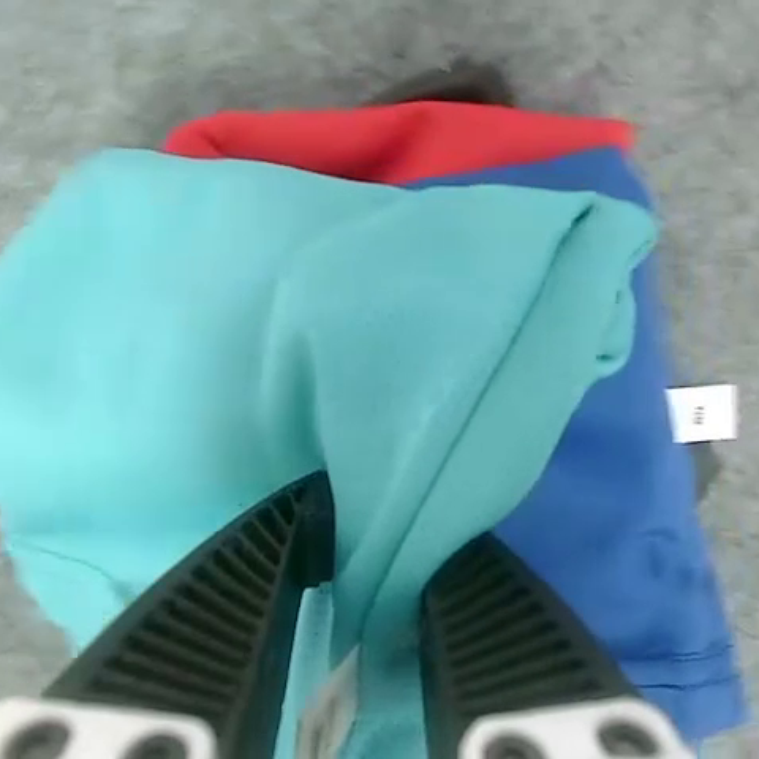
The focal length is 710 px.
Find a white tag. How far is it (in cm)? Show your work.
Position in the image: (702, 411)
Opposite edges: (701, 386), (704, 442)
Size in the image = sqrt((704 - 701)**2 + (442 - 386)**2) = 56 px
Real size ~ 1.8 cm
Distance from the camera = focal length * real size / size in the image = 710 * 1.8 / 56 = 22.8 cm
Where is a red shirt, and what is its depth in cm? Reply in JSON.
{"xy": [410, 133], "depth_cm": 21.1}
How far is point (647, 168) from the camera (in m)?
0.244
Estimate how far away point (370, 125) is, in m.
0.212
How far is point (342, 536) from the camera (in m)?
0.119
